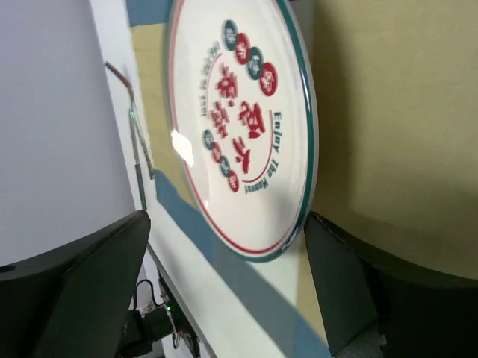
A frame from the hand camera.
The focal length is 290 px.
Where does the plate at pixel [239, 127] sit laterally compared with the fingertips?
Right 0.006 meters.
